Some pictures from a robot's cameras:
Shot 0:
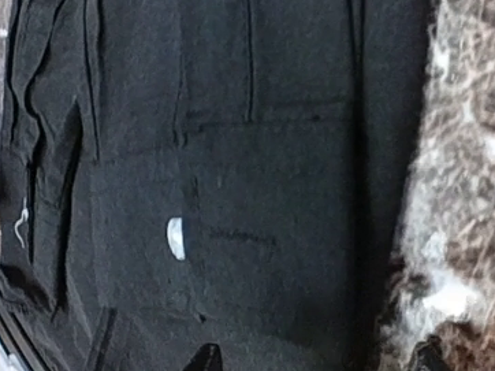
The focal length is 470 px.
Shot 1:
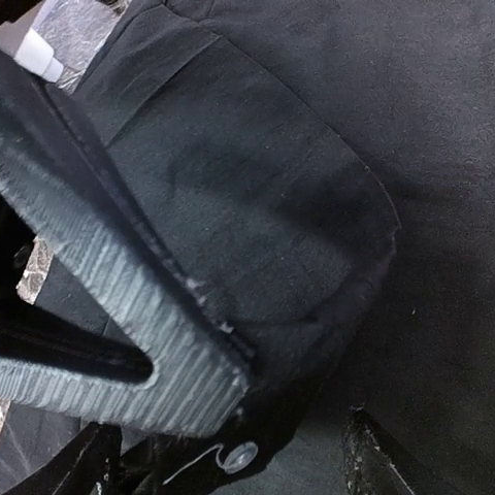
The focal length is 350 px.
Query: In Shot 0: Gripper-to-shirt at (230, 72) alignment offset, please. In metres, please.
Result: 0.021 left / 0.050 up
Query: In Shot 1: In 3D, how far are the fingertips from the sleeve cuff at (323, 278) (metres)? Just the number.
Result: 0.087
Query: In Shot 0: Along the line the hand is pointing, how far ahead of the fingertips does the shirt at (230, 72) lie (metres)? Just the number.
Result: 0.047
